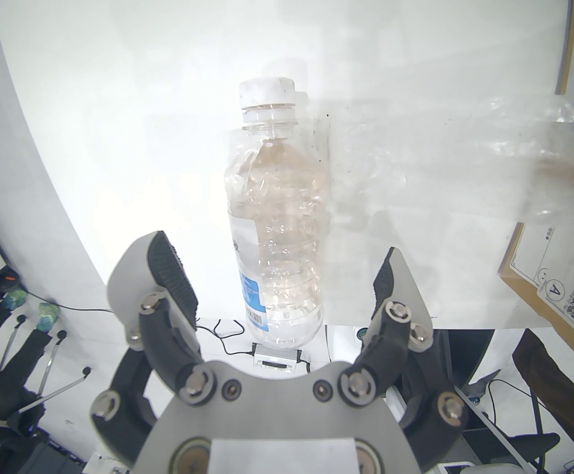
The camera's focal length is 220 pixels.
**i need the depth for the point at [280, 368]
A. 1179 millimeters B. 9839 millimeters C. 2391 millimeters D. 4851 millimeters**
A. 1179 millimeters

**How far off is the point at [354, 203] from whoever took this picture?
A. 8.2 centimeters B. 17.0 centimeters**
B. 17.0 centimeters

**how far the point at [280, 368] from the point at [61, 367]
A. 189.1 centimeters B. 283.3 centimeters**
A. 189.1 centimeters

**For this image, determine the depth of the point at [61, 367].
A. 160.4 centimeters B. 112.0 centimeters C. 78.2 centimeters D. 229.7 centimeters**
A. 160.4 centimeters

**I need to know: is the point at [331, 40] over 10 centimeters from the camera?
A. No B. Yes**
B. Yes

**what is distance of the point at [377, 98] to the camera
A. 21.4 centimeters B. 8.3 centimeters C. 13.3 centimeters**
C. 13.3 centimeters

